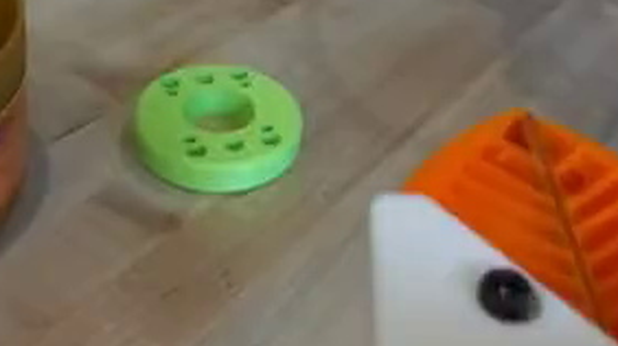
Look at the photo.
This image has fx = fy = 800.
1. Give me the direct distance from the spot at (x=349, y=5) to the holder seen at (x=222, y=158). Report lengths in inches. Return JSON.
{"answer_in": 8.3}
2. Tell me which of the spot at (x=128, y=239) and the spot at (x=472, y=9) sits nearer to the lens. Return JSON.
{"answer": "spot at (x=128, y=239)"}
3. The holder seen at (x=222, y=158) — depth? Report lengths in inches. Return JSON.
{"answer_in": 15.6}
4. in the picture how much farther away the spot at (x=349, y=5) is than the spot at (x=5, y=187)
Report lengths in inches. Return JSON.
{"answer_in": 8.4}
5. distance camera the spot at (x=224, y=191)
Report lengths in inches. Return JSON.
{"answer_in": 15.8}
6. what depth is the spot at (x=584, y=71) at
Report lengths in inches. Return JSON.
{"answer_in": 20.6}
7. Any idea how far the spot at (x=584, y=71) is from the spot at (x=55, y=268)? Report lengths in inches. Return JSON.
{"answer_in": 14.0}
